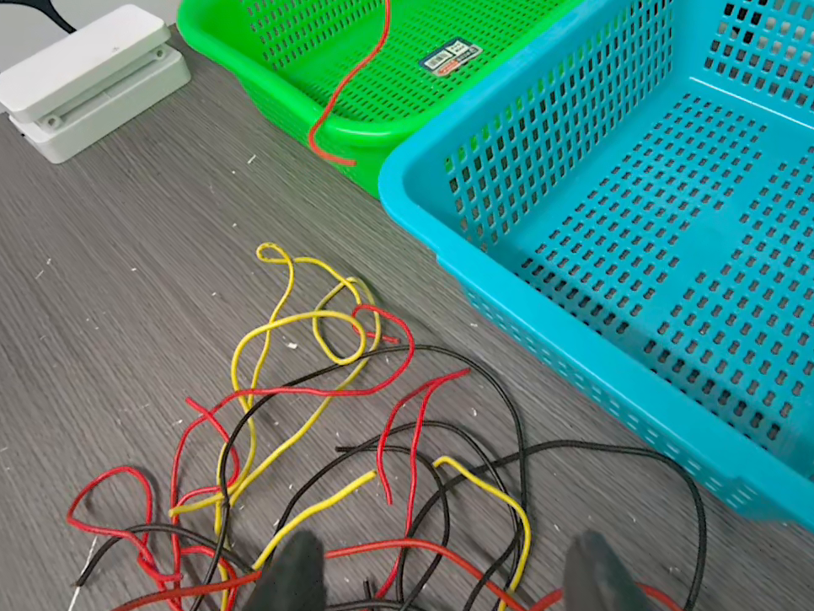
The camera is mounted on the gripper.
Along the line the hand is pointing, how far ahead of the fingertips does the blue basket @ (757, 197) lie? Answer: 29.5 centimeters in the pointing direction.
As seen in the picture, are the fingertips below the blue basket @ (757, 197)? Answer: Yes.
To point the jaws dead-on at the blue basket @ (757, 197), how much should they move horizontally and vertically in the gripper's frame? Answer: It's 20.4 centimeters to the right and 6.5 centimeters down.
